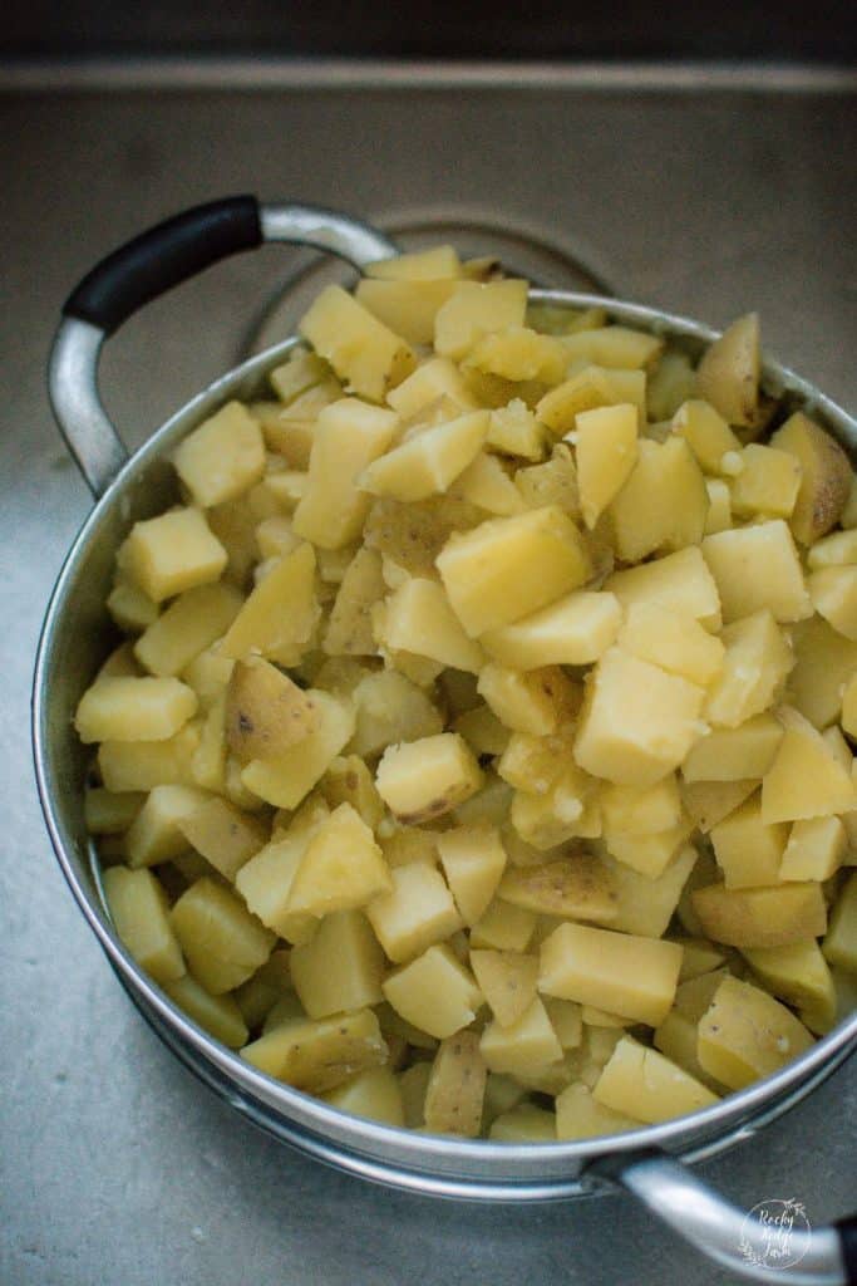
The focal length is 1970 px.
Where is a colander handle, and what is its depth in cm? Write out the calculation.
Pixel: (158, 276)
Edges: (50, 394), (320, 207)
Size in the image = √((320 − 50)² + (394 − 207)²) = 328 px
Physical size ≈ 10.2 cm
Distance = focal length × physical size / size in the image = 1970 × 10.2 / 328 = 61.3 cm
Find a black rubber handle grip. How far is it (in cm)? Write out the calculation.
Pixel: (163, 259)
Edges: (65, 315), (259, 207)
Size in the image = √((259 − 65)² + (315 − 207)²) = 222 px
Physical size ≈ 6.9 cm
Distance = focal length × physical size / size in the image = 1970 × 6.9 / 222 = 61.2 cm
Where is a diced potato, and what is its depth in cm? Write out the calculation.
Pixel: (319, 1050)
Edges: (242, 1058), (384, 1041)
Size in the image = √((384 − 242)² + (1058 − 1041)²) = 143 px
Physical size ≈ 4.0 cm
Distance = focal length × physical size / size in the image = 1970 × 4.0 / 143 = 55.1 cm
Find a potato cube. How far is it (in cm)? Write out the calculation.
Pixel: (510, 568)
Edges: (448, 594), (582, 538)
Size in the image = √((582 − 448)² + (594 − 538)²) = 145 px
Physical size ≈ 3.9 cm
Distance = focal length × physical size / size in the image = 1970 × 3.9 / 145 = 53.0 cm
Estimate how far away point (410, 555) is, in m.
0.56
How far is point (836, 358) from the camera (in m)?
0.72
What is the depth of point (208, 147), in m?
0.77
